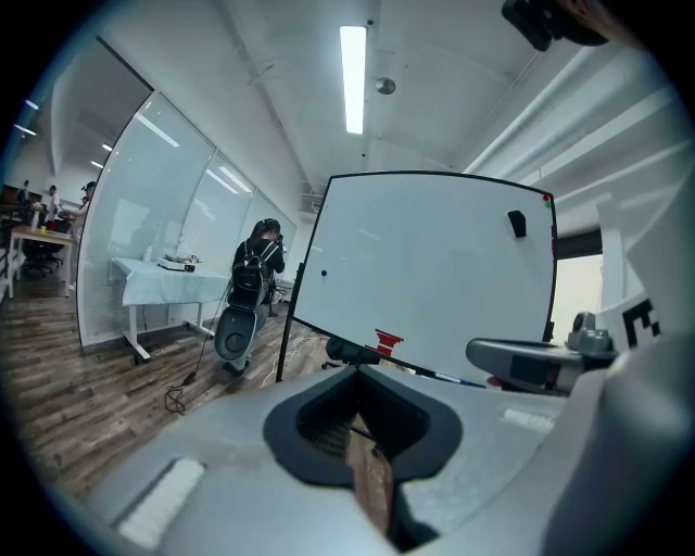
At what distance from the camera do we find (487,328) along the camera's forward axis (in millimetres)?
503

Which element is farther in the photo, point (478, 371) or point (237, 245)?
point (237, 245)

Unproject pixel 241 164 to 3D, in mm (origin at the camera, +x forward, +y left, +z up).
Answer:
(1911, 1680, 1787)

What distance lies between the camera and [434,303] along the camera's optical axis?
60.3 cm

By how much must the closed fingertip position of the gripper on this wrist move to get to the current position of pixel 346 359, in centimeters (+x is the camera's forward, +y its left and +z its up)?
(132.4, 5.1, -68.1)

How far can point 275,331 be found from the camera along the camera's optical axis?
2.57m

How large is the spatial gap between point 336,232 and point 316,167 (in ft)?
10.37

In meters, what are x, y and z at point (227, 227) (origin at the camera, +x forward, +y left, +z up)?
(2.155, 1.956, 0.848)

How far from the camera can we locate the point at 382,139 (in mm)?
1897

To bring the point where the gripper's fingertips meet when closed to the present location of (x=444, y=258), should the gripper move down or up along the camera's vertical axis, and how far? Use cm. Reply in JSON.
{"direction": "up", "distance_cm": 14.3}

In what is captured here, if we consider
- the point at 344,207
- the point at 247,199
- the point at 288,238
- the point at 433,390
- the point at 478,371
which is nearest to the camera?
the point at 433,390

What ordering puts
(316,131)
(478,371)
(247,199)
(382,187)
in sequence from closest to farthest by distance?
(478,371), (382,187), (316,131), (247,199)

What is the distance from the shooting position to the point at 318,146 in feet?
7.95

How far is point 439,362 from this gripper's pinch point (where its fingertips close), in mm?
624

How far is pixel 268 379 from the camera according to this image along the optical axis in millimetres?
1335

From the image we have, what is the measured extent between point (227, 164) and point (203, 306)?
6.884ft

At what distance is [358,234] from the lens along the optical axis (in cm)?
78.6

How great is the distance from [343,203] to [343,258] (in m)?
0.32

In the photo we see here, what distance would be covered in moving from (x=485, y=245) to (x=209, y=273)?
2391 millimetres

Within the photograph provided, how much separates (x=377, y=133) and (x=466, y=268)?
2.38 m

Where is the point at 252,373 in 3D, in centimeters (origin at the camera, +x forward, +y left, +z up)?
(135.0, 97.9, -91.0)

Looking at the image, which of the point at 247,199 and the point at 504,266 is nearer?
the point at 504,266

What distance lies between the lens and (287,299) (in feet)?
13.95

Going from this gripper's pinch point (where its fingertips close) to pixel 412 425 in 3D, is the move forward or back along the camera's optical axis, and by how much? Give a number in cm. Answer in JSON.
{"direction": "back", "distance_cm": 5.0}

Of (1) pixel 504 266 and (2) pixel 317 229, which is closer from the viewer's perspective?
(1) pixel 504 266

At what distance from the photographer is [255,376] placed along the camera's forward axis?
1322 mm

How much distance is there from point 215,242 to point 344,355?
240.6cm
